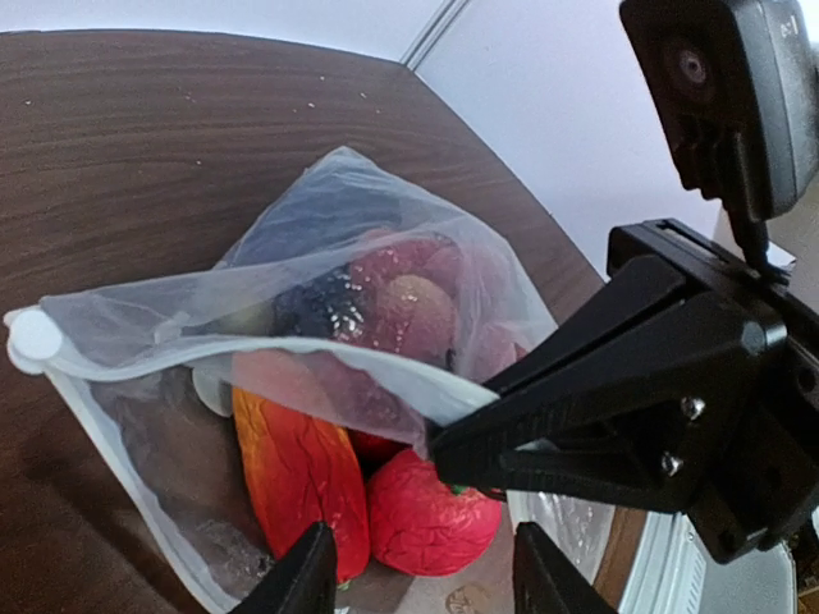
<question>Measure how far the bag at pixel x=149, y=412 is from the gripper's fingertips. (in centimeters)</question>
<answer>14.6 cm.</answer>
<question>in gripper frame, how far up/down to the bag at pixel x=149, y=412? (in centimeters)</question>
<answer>2.0 cm down.</answer>
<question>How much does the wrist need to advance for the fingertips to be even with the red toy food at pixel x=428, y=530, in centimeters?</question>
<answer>5.0 cm.</answer>
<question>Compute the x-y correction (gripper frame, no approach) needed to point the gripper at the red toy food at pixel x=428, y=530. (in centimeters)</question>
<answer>0.1 cm to the right; 5.9 cm down.</answer>
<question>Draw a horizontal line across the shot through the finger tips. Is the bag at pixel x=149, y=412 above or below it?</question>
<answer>Above.</answer>
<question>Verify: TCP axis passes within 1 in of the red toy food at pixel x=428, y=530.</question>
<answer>No.</answer>
